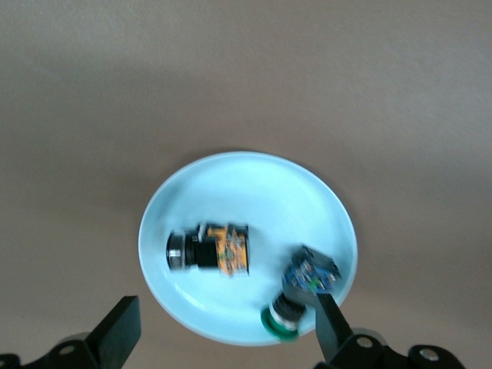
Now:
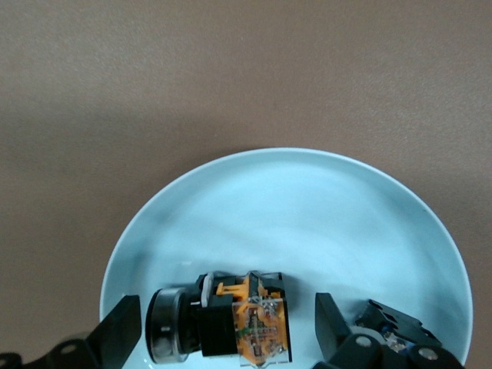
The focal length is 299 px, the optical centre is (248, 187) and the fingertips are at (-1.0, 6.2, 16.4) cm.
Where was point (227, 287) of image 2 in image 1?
[214, 230]
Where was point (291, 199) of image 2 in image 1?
[256, 181]
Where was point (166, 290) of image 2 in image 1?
[177, 231]
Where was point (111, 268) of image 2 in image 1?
[145, 215]
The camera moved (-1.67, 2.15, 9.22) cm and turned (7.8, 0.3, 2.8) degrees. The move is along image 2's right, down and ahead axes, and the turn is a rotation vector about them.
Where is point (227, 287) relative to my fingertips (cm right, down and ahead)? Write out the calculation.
Same point in image 1: (214, 230)
Lens distortion: small, but there's too little parallax to triangulate reliably
Depth ≈ 14.6 cm
Right of the camera = (x - centre x) × depth / focal length = (227 - 248) × 14.6 / 299 = -1.0 cm
Down from the camera = (y - centre y) × depth / focal length = (287 - 187) × 14.6 / 299 = 4.9 cm
From the fingertips = (right, down, depth) - fingertips = (-1.0, 4.9, 14.6) - (-1.0, 6.2, 16.4) = (0.0, -1.3, -1.8) cm
Between the fingers? maybe
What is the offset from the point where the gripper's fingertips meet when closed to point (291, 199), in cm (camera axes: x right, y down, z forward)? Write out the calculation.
Same point in image 1: (256, 181)
Lens distortion: small
Corrected for the turn = (256, 181) rotated by (-7.8, -0.3, -2.8) degrees = (255, 221)
Shift in x = 255 - 291 = -36 px
Pixels from centre = 255 - 248 = 7 px
Depth = (focal length × move right - pixels from centre × move ahead) / shift = (299 × (-1.67) - 7 × 9.22) / (-36) = (-499.33 - 64.54) / (-36) = -563.87 / (-36) = 15.7 cm
Right of the camera = (x - centre x) × depth / focal length = (291 - 248) × 15.7 / 299 = 2.3 cm
Down from the camera = (y - centre y) × depth / focal length = (199 - 187) × 15.7 / 299 = 0.6 cm
From the fingertips = (right, down, depth) - fingertips = (2.3, 0.6, 15.7) - (-1.0, 6.2, 16.4) = (3.3, -5.6, -0.7) cm
Between the fingers? no
